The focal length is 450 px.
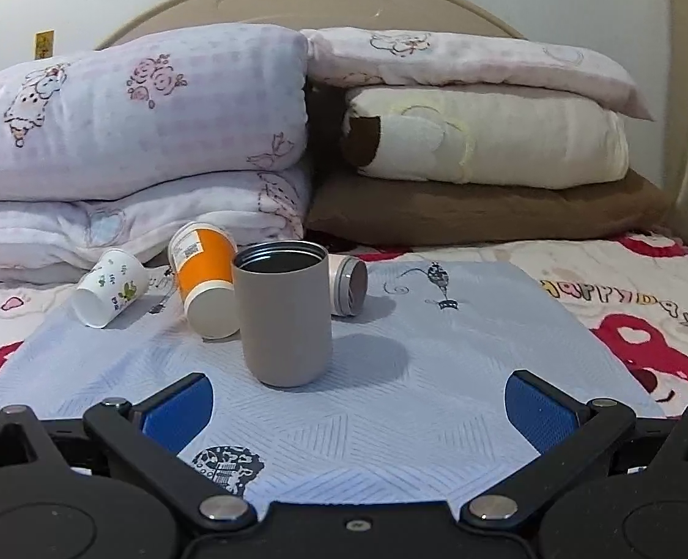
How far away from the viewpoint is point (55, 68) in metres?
0.525

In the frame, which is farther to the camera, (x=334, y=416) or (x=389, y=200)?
(x=389, y=200)

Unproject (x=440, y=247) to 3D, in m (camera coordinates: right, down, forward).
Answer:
(0.152, -0.050, 0.708)

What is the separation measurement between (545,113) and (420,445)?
22.64 inches

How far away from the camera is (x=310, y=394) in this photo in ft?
1.158

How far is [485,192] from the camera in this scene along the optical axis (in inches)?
27.08

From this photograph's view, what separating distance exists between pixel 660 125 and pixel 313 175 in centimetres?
107.9

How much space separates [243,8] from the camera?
0.925m

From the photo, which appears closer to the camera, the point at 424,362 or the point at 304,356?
the point at 304,356

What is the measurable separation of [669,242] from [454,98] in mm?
479

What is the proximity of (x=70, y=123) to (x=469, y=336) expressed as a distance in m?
0.556

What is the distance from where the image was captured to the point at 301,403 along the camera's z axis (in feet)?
1.118

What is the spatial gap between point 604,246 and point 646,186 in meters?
0.158

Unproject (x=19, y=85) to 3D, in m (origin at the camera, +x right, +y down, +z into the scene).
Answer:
(-0.487, -0.286, 0.510)

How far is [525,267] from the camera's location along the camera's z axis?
61.9cm

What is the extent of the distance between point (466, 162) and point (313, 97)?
285mm

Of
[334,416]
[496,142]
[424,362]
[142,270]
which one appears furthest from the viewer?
[496,142]

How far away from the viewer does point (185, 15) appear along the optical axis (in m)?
0.920

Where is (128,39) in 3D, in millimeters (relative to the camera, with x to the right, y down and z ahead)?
(-539, -591, 927)

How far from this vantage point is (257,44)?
0.519 metres

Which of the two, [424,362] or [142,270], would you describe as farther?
[142,270]

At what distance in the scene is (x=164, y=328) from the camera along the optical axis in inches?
17.12

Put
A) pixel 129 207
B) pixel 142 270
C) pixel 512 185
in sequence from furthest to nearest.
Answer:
1. pixel 512 185
2. pixel 129 207
3. pixel 142 270
